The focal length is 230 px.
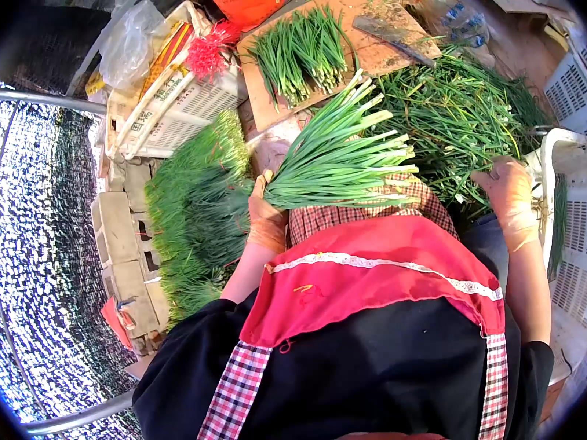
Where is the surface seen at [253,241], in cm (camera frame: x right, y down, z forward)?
(-6.9, 3.7, 39.0)

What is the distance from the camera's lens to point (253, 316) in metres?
0.160

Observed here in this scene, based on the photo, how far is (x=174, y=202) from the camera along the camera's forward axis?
41.24 inches

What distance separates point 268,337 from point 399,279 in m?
0.102

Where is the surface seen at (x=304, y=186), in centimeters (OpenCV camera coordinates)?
(1.6, -4.9, 32.7)

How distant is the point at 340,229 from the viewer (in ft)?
0.774

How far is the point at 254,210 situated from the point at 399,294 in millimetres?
311

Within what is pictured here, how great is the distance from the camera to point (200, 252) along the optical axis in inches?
40.24

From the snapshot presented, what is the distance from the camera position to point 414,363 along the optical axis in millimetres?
129

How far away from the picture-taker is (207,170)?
35.84 inches

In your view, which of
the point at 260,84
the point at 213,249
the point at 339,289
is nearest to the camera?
the point at 339,289

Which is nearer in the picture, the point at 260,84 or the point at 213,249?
the point at 260,84

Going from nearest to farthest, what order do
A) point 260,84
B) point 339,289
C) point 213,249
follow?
point 339,289
point 260,84
point 213,249

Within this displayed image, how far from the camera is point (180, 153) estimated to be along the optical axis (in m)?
0.981

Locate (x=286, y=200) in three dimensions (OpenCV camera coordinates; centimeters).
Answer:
(-1.1, -3.2, 36.1)

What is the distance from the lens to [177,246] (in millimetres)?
1064

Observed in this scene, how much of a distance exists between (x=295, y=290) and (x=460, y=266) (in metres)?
0.150

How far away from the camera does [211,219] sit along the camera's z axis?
93.4 centimetres

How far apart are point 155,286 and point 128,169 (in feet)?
2.314

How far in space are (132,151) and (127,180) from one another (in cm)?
42.0

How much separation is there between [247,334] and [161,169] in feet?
3.864
